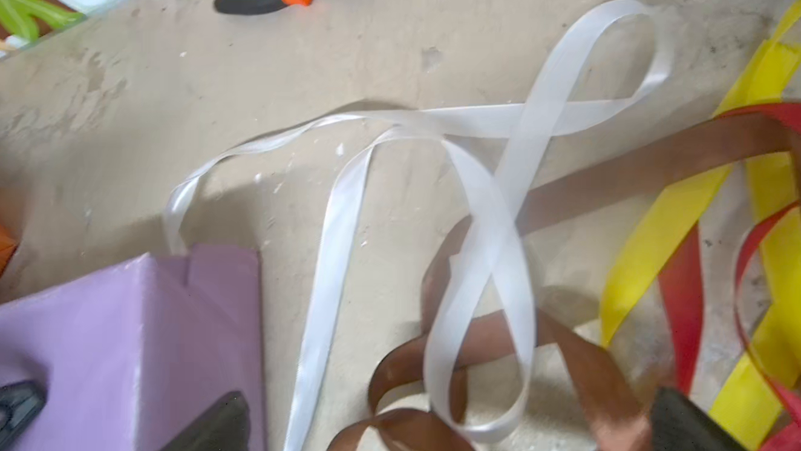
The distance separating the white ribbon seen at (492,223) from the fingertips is 0.140 meters.
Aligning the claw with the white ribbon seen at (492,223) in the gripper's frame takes 0.023 meters right and 0.034 meters down.
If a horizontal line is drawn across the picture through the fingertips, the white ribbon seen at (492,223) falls above it.
